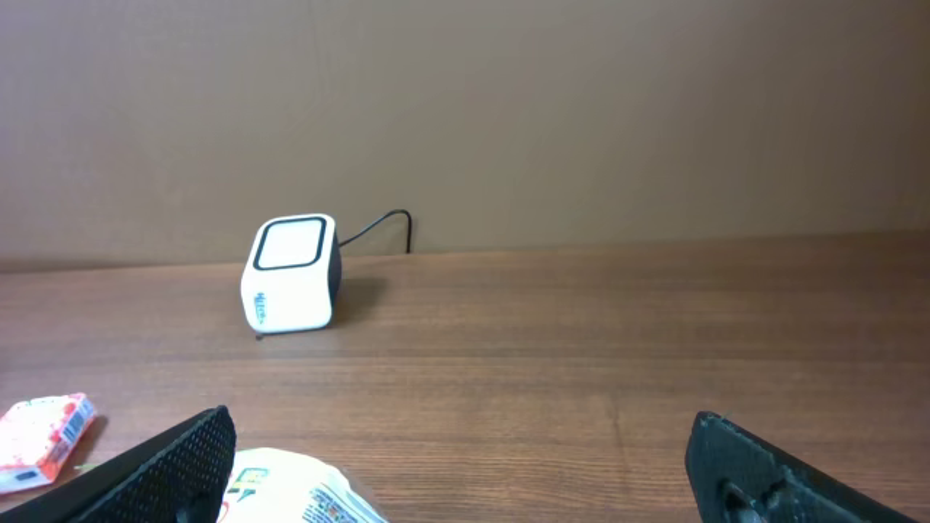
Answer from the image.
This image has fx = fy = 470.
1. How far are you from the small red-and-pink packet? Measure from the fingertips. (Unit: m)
0.419 m
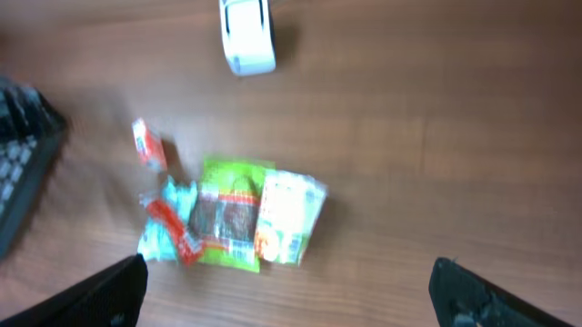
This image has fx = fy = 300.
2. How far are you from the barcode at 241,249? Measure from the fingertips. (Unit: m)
0.347 m
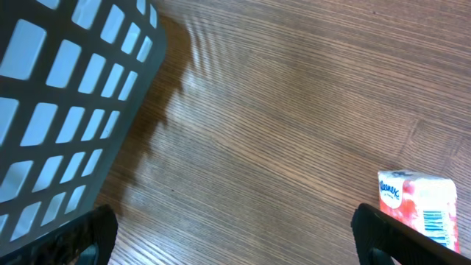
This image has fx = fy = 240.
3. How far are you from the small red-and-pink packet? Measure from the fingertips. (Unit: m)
0.143 m
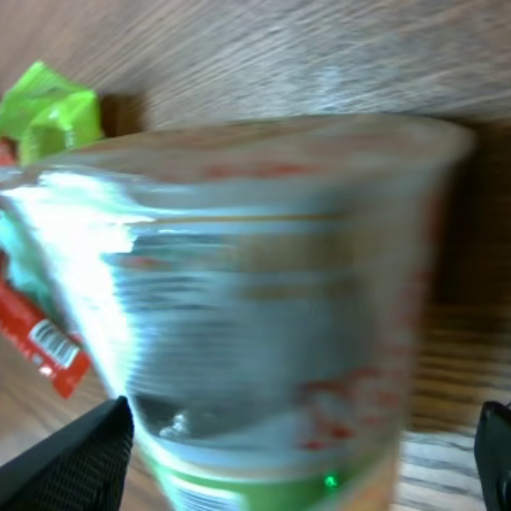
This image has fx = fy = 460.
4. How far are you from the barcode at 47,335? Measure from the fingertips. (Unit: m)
0.240 m
